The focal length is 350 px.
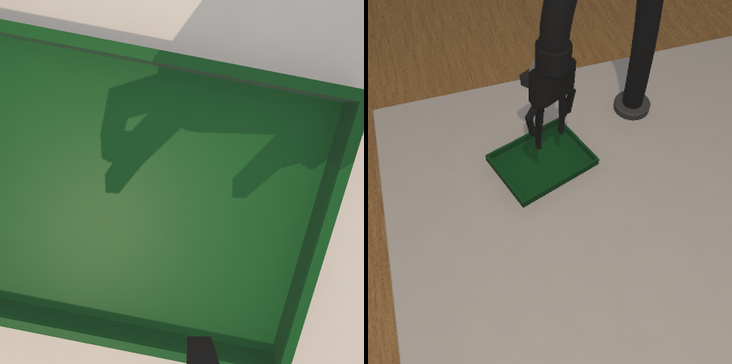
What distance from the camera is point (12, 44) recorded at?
0.557 ft

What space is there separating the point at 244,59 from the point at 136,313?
0.494 ft

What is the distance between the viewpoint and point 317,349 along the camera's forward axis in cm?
20.8

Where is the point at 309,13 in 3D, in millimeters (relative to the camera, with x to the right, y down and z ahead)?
(61, -81, 170)

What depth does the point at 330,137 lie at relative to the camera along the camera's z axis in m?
0.18

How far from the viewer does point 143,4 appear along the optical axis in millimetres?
169

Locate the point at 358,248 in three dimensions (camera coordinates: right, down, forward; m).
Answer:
(0.097, 0.037, 0.195)

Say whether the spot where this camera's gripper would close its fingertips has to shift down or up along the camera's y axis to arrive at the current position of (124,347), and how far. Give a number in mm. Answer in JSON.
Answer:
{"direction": "down", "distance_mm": 39}

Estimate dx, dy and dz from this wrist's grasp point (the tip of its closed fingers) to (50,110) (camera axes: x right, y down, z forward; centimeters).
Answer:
(-4.0, -8.8, 7.4)

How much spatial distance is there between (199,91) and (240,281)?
0.348 feet

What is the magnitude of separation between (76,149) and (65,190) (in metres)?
0.02

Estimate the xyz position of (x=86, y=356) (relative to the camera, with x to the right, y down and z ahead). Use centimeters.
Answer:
(-5.9, 10.7, 21.0)

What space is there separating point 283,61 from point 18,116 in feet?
0.45

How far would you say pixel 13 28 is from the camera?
0.15 metres

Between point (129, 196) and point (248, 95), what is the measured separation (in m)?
0.08

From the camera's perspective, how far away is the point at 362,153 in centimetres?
18.4

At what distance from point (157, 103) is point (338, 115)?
0.09m

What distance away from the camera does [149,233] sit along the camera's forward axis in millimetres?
190

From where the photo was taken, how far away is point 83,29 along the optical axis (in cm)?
17.1

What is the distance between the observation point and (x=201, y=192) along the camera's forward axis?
18.5 centimetres
